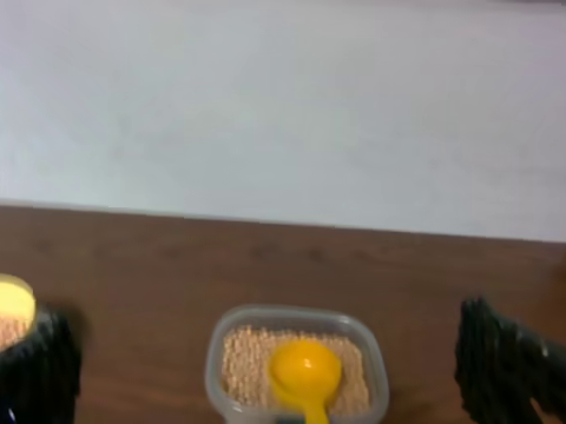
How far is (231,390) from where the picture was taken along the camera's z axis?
0.334 meters

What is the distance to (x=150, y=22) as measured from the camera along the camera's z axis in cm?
49.9

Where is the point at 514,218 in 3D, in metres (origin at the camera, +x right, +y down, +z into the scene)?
(0.392, 0.011, 0.675)

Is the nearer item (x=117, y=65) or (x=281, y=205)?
(x=117, y=65)

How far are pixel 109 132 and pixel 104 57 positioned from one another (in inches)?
4.37

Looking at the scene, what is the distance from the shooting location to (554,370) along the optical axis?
0.217 ft

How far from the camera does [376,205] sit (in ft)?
2.143

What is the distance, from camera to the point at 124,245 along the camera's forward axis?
0.569m

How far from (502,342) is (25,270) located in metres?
0.588

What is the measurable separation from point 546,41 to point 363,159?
28.1cm

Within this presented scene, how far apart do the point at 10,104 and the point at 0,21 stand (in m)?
0.114

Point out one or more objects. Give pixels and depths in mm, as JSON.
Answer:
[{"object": "scoop", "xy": [307, 371], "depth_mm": 354}]

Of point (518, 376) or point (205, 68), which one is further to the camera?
point (205, 68)

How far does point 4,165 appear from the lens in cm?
59.3

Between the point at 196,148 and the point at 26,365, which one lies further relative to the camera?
the point at 196,148

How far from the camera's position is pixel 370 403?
13.19 inches

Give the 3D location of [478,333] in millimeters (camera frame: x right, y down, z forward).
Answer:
(42, 26, 85)

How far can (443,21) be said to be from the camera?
20.31 inches
